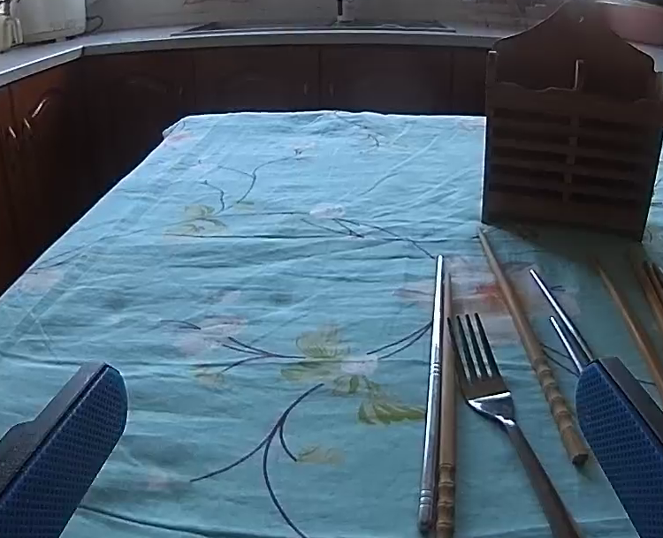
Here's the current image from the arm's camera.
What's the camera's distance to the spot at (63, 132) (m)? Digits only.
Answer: 1.349
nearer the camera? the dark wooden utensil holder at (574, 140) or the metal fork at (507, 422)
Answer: metal fork
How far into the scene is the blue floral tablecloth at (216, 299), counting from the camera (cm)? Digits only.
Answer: 33.7
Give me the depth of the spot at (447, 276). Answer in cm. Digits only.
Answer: 35.7
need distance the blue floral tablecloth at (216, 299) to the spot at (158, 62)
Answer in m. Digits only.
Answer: 1.264
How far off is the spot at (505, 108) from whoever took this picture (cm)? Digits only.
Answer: 38.7
